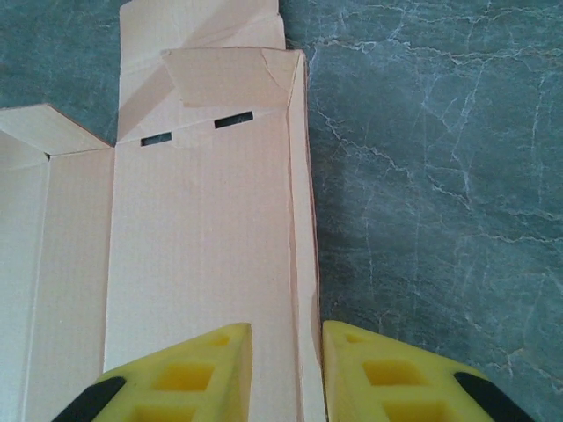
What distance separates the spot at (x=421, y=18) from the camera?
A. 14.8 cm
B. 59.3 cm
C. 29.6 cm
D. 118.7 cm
A
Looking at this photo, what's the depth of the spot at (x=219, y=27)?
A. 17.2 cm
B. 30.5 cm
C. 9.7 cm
A
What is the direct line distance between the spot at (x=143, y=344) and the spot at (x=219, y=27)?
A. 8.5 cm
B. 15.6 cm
B
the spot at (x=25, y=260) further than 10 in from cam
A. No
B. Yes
A
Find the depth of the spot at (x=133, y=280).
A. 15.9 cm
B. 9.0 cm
A
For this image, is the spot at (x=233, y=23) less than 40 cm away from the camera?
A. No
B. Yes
B
